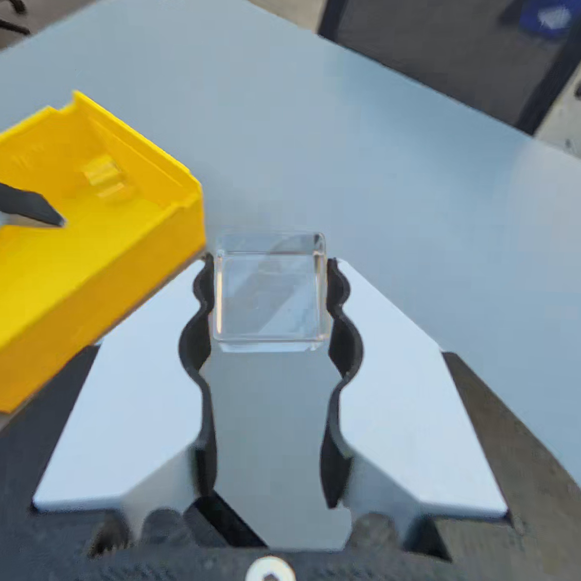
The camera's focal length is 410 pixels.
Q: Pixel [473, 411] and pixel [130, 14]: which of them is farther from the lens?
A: Pixel [130, 14] is more distant.
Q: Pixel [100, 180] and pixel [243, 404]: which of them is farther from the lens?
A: Pixel [100, 180] is more distant.
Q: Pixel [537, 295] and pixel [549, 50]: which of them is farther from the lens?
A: Pixel [549, 50] is more distant.
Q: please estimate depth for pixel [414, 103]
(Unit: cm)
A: Its depth is about 60.1 centimetres.
